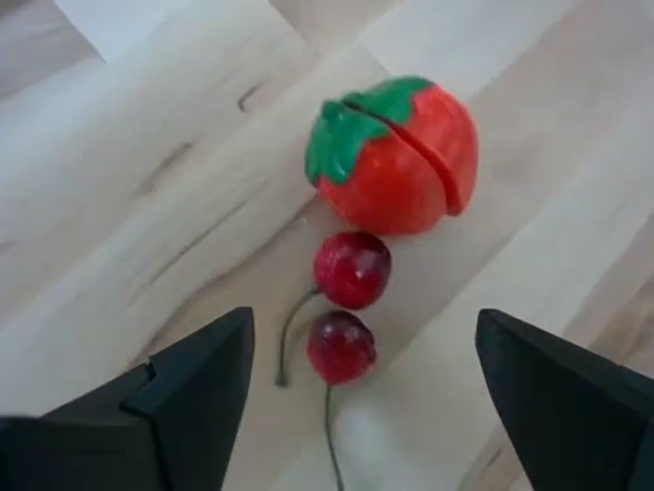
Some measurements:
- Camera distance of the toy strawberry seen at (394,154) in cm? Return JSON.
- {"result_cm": 10.7}
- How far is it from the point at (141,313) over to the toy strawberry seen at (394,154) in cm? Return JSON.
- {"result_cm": 8.7}
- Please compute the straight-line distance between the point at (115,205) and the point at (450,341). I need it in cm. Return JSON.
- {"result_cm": 11.4}
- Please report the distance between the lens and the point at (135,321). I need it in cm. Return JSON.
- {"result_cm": 13.1}
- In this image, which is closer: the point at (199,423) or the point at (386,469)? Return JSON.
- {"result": "point at (199,423)"}
